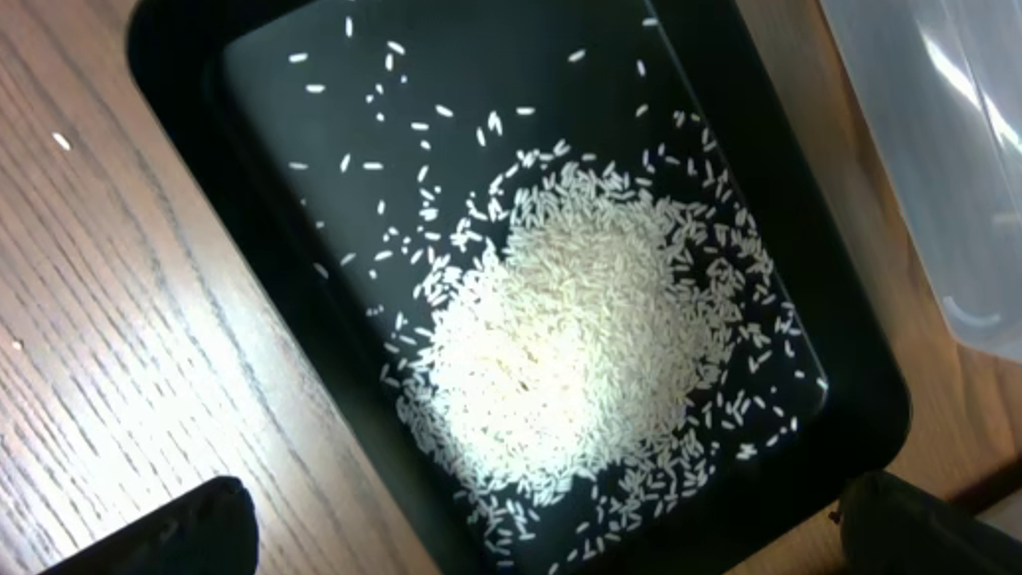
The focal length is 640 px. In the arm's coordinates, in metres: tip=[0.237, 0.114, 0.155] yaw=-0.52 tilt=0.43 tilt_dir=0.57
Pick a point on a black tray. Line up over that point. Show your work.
Black tray: at (198, 46)
Where the gripper would land: (457, 335)
Offset right in the image ~ -0.089 m
Offset up in the image ~ 0.103 m
Image right, in the arm's axes = (cos(yaw), sin(yaw)) = (cos(-0.52), sin(-0.52)) = (0.868, -0.497)
Image up, in the arm's axes = (-sin(yaw), cos(yaw)) = (0.497, 0.868)
Move = offset right * image right + offset up * image up = -0.089 * (0.868, -0.497) + 0.103 * (0.497, 0.868) = (-0.026, 0.134) m
Target = tip + move = (0.237, 0.114) + (-0.026, 0.134) = (0.211, 0.248) m
Distance to move = sqrt((-0.026)**2 + 0.134**2) = 0.136 m
Lined up already (within 0.02 m)? 0.136 >= 0.02, so no
